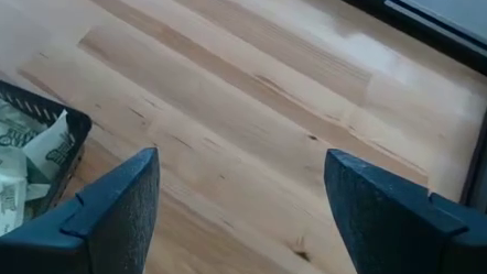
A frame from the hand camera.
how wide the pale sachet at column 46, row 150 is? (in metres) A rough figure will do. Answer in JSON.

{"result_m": 0.03}

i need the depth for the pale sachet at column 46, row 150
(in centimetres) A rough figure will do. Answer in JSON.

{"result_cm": 21}

